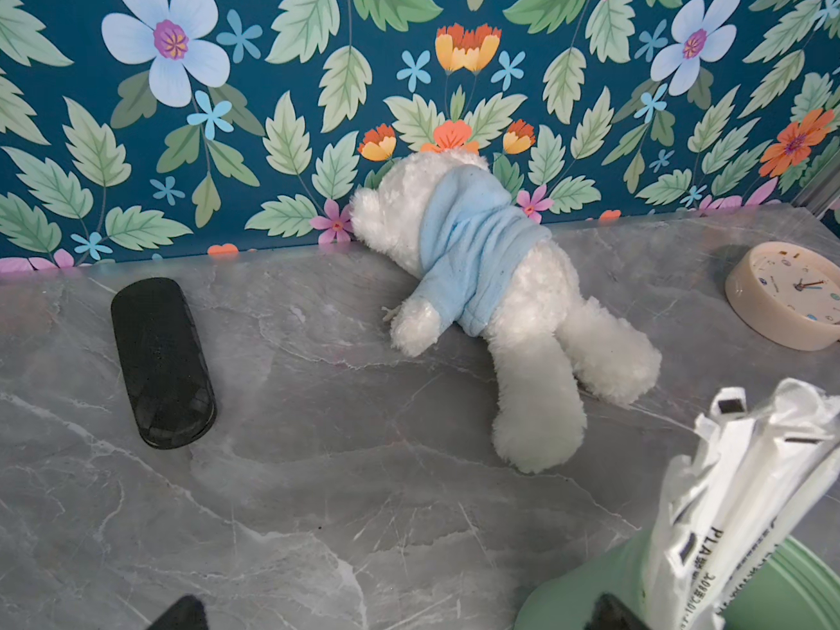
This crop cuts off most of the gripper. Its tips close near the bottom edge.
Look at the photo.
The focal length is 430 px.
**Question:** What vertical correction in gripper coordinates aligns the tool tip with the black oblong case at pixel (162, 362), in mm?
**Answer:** Down by 64 millimetres

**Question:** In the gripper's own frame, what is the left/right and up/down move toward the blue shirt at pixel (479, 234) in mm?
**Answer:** Right by 62 millimetres, then up by 21 millimetres

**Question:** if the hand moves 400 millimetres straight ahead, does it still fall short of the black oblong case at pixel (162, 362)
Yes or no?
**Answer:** No

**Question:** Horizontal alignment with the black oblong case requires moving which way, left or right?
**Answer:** Left

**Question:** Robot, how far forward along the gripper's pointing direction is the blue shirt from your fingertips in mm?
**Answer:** 310 millimetres

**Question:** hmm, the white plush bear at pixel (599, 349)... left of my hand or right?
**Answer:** Right

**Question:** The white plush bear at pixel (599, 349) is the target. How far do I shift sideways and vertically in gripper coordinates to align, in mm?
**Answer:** Right by 174 millimetres, then down by 69 millimetres

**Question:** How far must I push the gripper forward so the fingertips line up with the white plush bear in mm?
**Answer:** 290 millimetres

